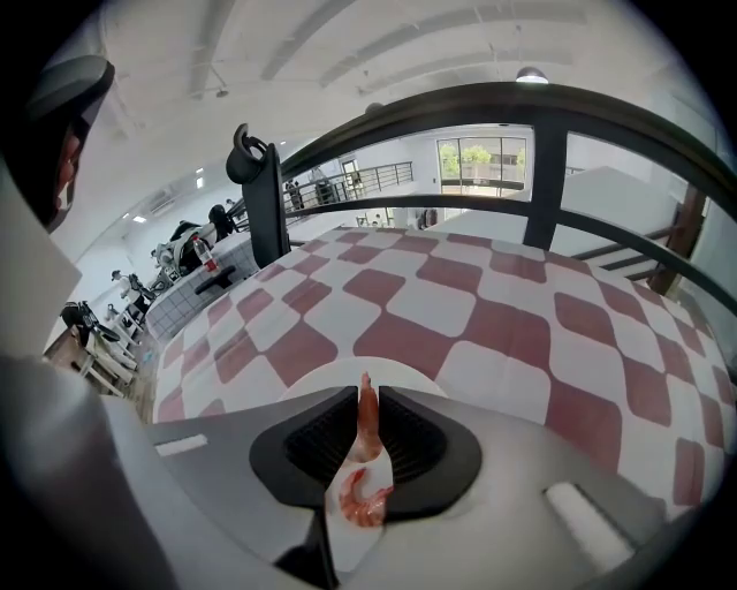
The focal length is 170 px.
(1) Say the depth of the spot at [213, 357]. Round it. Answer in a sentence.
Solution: It's 0.20 m away.
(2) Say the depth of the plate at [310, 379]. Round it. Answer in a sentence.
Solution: It's 0.14 m away.
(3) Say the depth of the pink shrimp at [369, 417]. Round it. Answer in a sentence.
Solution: It's 0.10 m away.
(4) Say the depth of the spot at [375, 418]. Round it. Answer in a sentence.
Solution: It's 0.10 m away.
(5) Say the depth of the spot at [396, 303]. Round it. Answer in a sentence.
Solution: It's 0.20 m away.
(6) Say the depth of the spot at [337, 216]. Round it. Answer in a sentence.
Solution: It's 4.26 m away.
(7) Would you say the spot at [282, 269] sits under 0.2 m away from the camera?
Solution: No
